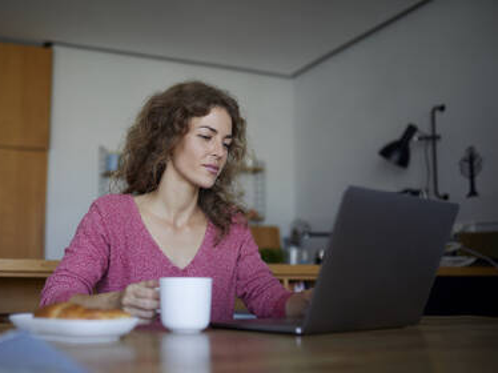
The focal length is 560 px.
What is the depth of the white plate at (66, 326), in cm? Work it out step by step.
Opposite edges: (9, 320), (137, 325)
Actual size ≈ 16.6 cm
Apparent size = sqrt((137 - 9)^2 + (325 - 320)^2) = 128 px
Distance from the camera = focal length * actual size / apparent size = 560 * 16.6 / 128 = 72.6 cm
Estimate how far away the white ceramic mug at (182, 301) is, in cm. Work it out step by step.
Opposite edges: (185, 276), (185, 332)
Actual size ≈ 8.6 cm
Apparent size = 332 - 276 = 56 px
Distance from the camera = focal length * actual size / apparent size = 560 * 8.6 / 56 = 86.0 cm
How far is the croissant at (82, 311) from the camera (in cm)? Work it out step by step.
Opposite edges: (36, 311), (129, 314)
Actual size ≈ 12.6 cm
Apparent size = sqrt((129 - 36)^2 + (314 - 311)^2) = 93 px
Distance from the camera = focal length * actual size / apparent size = 560 * 12.6 / 93 = 75.9 cm
